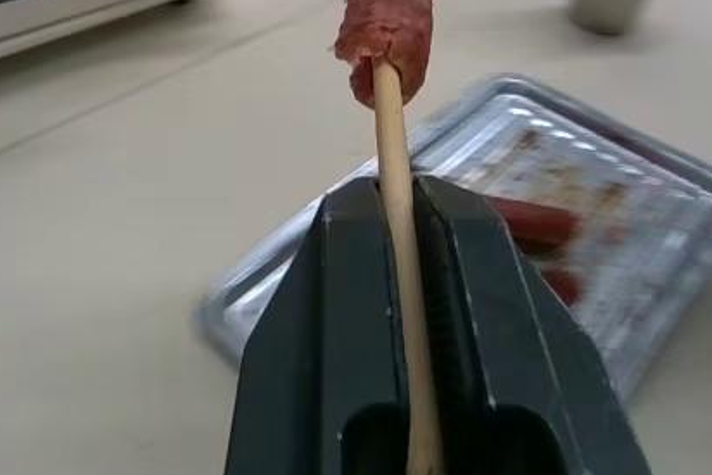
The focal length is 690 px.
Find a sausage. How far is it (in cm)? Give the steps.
Pixel: (387, 12)
Endpoints: (345, 2), (431, 11)
Size in pixels = sqrt((431 - 345)^2 + (11 - 2)^2) = 86 px
Real size: about 1.7 cm
Depth = focal length * real size / size in pixels = 690 * 1.7 / 86 = 13.6 cm
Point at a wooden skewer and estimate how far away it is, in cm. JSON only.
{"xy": [394, 173], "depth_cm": 9.6}
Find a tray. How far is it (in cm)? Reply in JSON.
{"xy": [661, 211], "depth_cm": 31.9}
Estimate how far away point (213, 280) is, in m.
0.276
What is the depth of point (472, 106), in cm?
38.1
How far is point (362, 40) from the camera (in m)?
0.123
